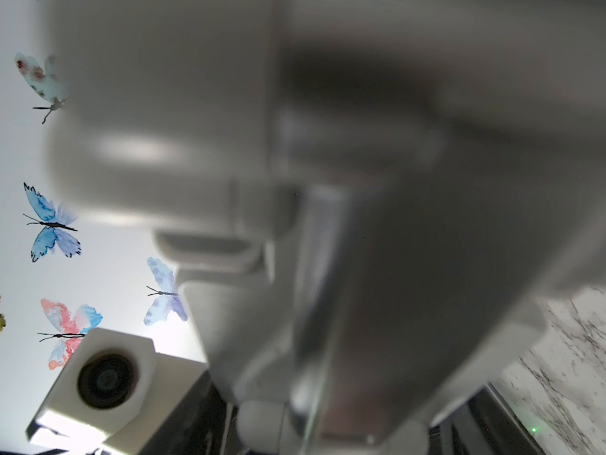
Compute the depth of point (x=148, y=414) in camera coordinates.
approx. 0.138 metres
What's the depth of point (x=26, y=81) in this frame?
approx. 0.526 metres
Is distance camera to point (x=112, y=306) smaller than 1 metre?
yes
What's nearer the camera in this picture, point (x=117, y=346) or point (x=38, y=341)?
point (x=117, y=346)
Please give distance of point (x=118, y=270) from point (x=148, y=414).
approx. 0.588 metres
